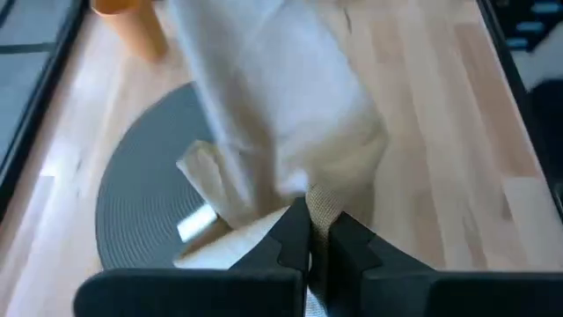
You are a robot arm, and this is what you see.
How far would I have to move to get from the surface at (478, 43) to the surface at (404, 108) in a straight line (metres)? 0.182 m
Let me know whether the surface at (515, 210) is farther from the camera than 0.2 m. yes
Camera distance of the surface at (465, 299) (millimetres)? 35 mm
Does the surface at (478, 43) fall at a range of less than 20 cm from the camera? no
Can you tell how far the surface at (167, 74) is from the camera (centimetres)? 48.0 cm
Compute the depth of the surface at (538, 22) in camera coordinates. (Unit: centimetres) 48.5 cm
